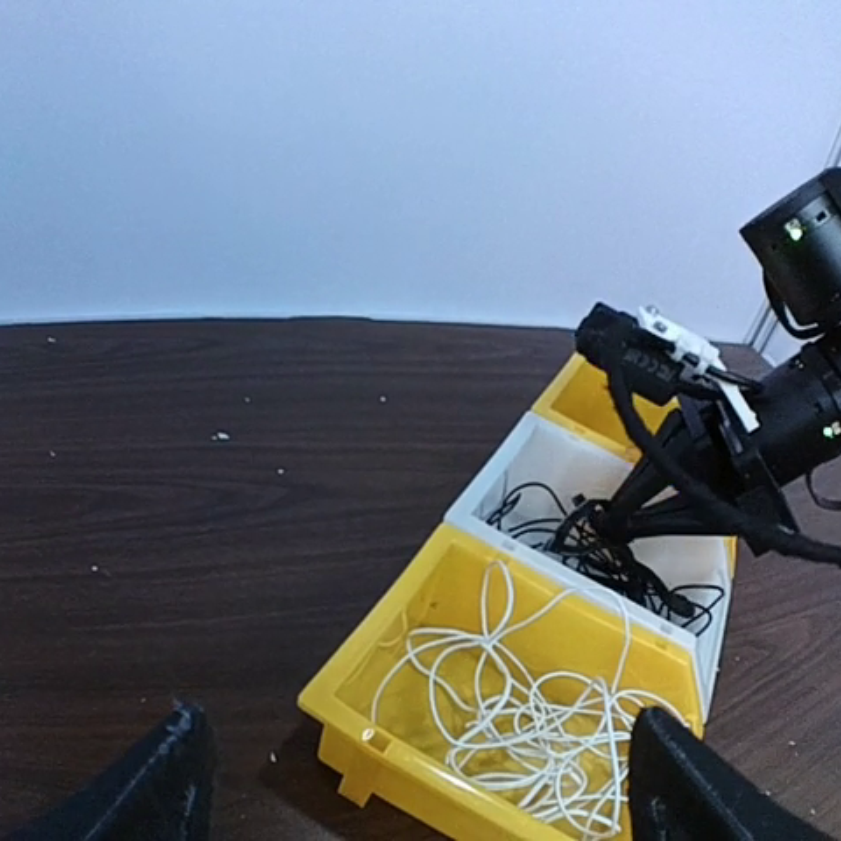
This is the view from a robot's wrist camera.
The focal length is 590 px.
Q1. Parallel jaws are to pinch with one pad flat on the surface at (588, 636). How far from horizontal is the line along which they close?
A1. 13 degrees.

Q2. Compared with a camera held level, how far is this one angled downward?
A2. 37 degrees.

